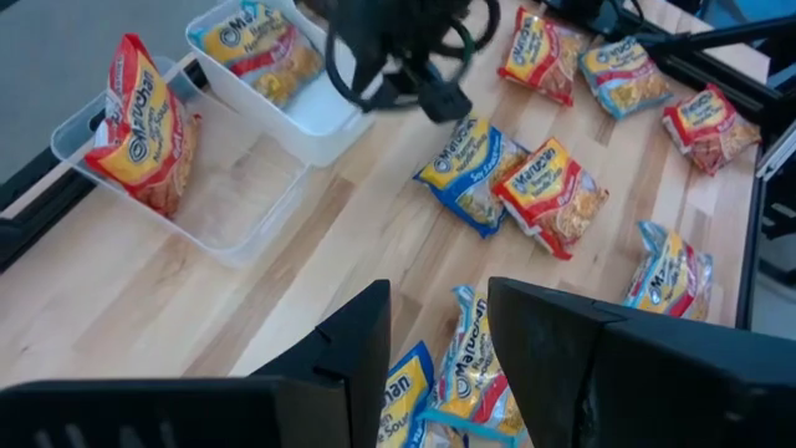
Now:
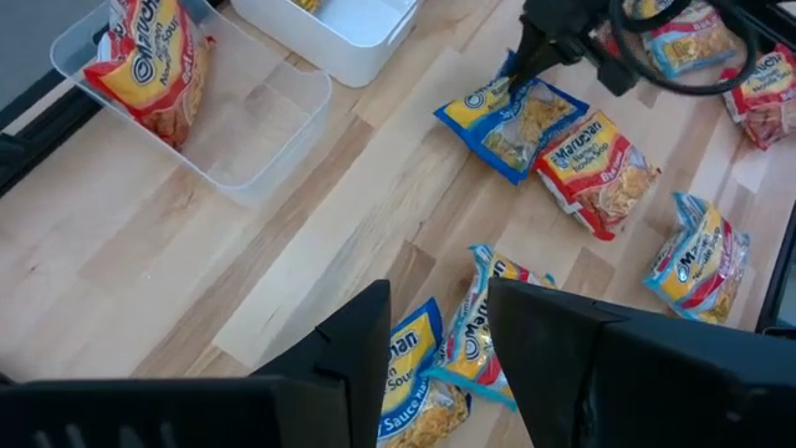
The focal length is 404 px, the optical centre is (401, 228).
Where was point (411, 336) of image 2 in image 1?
[403, 380]
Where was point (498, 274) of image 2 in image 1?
[480, 312]
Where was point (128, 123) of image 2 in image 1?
[121, 199]
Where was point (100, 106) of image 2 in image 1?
[94, 184]
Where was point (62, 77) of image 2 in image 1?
[58, 161]
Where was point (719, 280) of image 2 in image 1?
[689, 299]
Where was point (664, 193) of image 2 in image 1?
[629, 223]
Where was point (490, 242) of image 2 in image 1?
[471, 283]
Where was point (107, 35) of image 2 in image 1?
[105, 122]
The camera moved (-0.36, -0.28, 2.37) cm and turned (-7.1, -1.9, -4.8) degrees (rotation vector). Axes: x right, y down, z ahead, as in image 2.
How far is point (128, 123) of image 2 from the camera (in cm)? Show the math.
Match in image 1: (121, 199)
Lens distortion: small
With the camera's turn undone = (121, 199) rotated by (7.1, 1.9, 4.8) degrees = (140, 126)
Shift in x = 140 − 128 = 12 px
Pixels from centre = 140 − 401 = -261 px
Depth = (focal length × move right − pixels from centre × move ahead) / shift = (404 × (-0.36) − (-261) × 2.37) / 12 = (-145.44 − (-618.57)) / 12 = 473.13 / 12 = 39.4 cm
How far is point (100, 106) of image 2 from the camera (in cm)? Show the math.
Match in image 1: (94, 184)
Lens distortion: small
With the camera's turn undone = (94, 184) rotated by (7.1, 1.9, 4.8) degrees = (114, 109)
Shift in x = 114 − 100 = 14 px
Pixels from centre = 114 − 401 = -287 px
Depth = (focal length × move right − pixels from centre × move ahead) / shift = (404 × (-0.36) − (-287) × 2.37) / 14 = (-145.44 − (-680.19)) / 14 = 534.75 / 14 = 38.2 cm
